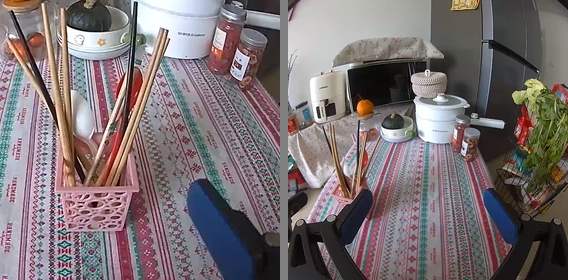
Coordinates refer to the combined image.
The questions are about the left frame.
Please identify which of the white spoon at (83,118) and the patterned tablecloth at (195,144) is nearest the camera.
the white spoon

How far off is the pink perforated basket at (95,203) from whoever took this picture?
27.6cm

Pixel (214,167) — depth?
40.9cm

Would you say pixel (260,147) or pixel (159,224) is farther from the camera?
pixel (260,147)

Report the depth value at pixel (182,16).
50.7cm

